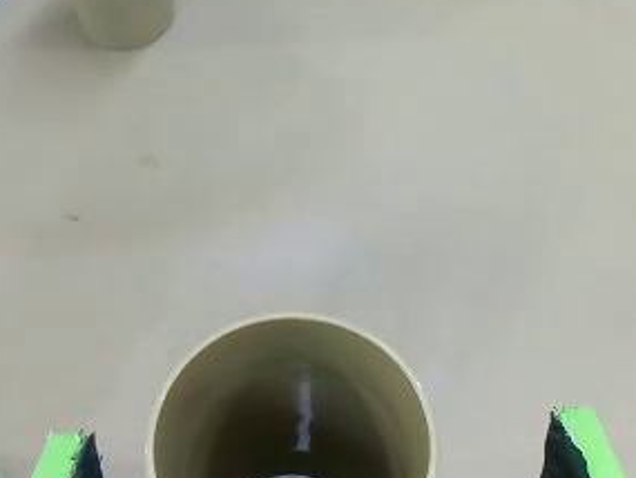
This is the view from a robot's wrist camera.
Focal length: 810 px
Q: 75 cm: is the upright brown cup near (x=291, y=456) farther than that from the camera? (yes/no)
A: No.
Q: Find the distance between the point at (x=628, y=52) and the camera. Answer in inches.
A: 21.4 in from the camera.
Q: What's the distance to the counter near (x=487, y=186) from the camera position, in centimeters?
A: Estimated at 48.0 cm.
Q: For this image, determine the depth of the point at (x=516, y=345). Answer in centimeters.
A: Maybe 42.6 cm.
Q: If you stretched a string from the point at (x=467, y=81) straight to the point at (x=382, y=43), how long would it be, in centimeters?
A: Best guess: 6.4 cm.
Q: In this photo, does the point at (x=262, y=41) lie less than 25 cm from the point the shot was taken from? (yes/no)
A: No.
